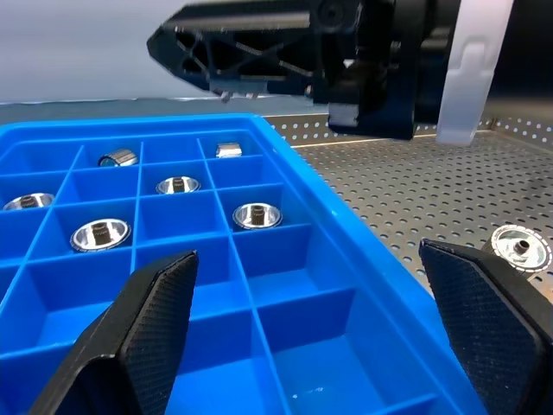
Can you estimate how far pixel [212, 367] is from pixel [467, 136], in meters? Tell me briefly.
In the real scene, pixel [467, 136] and pixel [212, 367] are separated by 0.141 meters, point to point.
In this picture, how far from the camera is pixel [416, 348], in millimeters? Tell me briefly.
From the lens, pixel [416, 348] is about 124 millimeters away.
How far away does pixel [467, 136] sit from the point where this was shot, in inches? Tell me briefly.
The estimated depth of pixel [467, 136] from the camera is 3.8 inches.
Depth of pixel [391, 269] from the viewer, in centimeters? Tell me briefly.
The distance from the camera to pixel [391, 269] is 14.9 centimeters.
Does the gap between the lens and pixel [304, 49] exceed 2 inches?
yes
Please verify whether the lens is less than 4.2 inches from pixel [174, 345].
yes
